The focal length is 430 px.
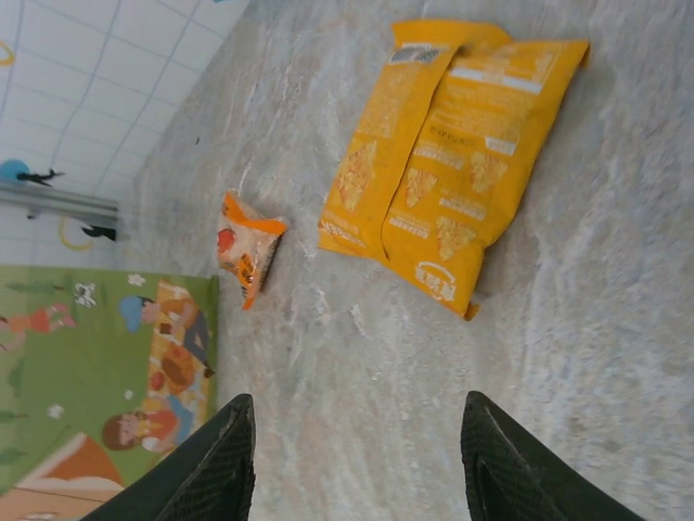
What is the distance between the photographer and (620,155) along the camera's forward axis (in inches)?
6.61

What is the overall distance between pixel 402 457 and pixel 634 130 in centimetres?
19.1

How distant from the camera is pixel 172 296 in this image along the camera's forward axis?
38.3cm

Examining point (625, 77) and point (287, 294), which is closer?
point (625, 77)

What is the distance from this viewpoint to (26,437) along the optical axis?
0.28 meters

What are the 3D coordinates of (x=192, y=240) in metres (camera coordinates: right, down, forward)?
(-0.187, -0.024, 0.499)

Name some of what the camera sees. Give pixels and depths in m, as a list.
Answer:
- yellow-orange packet [455, 163]: 0.202 m
- small orange packet [247, 248]: 0.351 m

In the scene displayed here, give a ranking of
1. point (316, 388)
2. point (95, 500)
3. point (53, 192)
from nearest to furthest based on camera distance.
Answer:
point (316, 388) < point (95, 500) < point (53, 192)

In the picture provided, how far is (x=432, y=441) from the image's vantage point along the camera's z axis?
0.713 feet

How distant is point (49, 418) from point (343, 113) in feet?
0.98

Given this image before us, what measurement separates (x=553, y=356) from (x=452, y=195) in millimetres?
83

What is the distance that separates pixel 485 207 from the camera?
0.631 feet

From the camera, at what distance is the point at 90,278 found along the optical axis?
0.35 metres

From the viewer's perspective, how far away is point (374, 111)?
0.25 meters

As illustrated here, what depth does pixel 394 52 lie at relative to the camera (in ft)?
0.87

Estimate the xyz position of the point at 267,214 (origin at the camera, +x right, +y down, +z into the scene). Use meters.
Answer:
(-0.074, -0.041, 0.374)

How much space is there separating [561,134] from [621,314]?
0.08 m

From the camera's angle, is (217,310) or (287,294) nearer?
(287,294)
